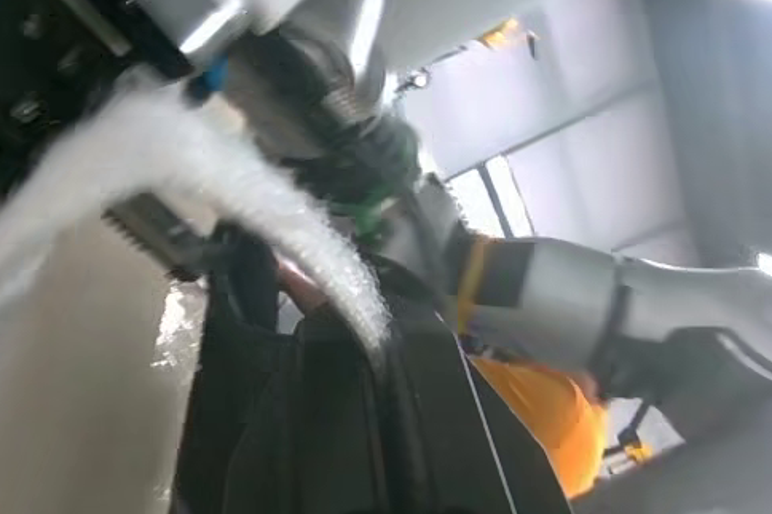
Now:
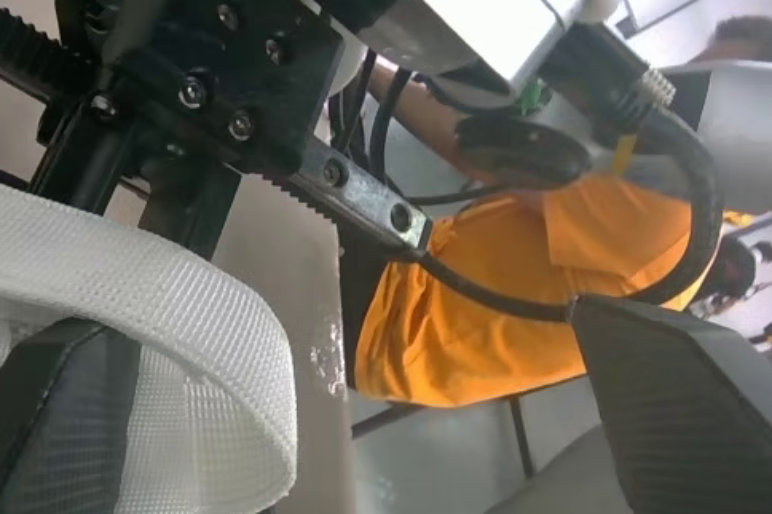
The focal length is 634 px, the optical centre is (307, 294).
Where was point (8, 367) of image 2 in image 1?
out of view
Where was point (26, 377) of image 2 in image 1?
on the gripper
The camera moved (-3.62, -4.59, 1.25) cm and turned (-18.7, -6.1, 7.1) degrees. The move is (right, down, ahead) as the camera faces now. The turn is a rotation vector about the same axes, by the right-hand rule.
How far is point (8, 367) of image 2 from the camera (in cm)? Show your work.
Same point in image 1: out of view, so can't triangulate
Depth ≈ 7.2 cm
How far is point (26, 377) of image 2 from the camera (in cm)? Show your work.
Same point in image 1: it moves with the camera, so can't triangulate
Depth ≈ 6.9 cm
